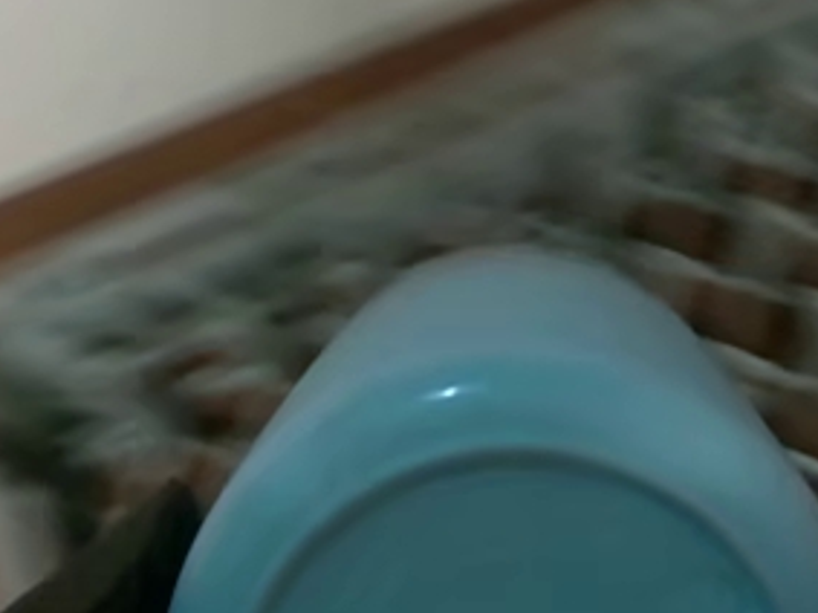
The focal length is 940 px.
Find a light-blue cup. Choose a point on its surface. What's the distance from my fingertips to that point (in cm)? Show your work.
Where the fingertips would meet: pixel (495, 563), depth ≈ 9.5 cm
Light-blue cup: pixel (515, 556), depth ≈ 7.4 cm
Forward = object depth − fingertip depth = 7.4 − 9.5 = -2.1 cm
Right of the fingertips ≈ 0.2 cm
Down from the fingertips ≈ -0.8 cm
Straight-line distance = √(forward² + right² + down²) = √((-2.1)² + 0.2² + (-0.8)²) = 2.3 cm
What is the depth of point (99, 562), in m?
0.086
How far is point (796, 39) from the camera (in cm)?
45.6
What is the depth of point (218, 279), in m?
0.422
